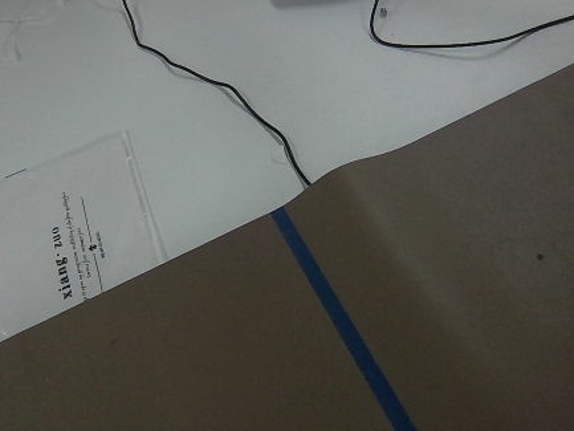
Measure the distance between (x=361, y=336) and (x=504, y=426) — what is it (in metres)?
0.09

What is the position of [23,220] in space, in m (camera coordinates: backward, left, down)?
(-0.597, 0.261, 0.005)

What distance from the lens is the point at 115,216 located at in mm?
579

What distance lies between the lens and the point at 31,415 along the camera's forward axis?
0.37m

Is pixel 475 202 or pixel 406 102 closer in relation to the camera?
pixel 475 202

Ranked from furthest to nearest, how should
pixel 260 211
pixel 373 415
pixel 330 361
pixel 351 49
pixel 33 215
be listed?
pixel 351 49, pixel 33 215, pixel 260 211, pixel 330 361, pixel 373 415

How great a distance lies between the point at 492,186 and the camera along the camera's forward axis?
0.41m

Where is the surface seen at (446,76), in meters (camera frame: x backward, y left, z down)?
(-0.612, -0.155, -0.136)

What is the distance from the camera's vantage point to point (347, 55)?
652 mm

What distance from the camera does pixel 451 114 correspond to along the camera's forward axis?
1.915 ft

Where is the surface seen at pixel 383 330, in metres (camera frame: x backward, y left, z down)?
(-0.361, -0.056, 0.067)

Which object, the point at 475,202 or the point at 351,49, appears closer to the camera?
the point at 475,202

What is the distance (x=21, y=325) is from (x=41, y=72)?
346 millimetres

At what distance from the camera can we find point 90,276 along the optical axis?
54.4 centimetres

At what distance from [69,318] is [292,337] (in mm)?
152

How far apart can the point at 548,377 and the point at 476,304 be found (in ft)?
0.17

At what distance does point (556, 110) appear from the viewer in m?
0.43

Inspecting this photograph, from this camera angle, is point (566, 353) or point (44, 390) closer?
point (566, 353)

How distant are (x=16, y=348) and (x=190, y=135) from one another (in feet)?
0.97

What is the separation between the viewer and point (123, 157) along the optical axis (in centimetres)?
62.4

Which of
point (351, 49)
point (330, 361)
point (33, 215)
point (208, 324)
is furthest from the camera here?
point (351, 49)

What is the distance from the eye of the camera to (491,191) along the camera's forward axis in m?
0.40

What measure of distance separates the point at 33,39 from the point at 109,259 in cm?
38.4
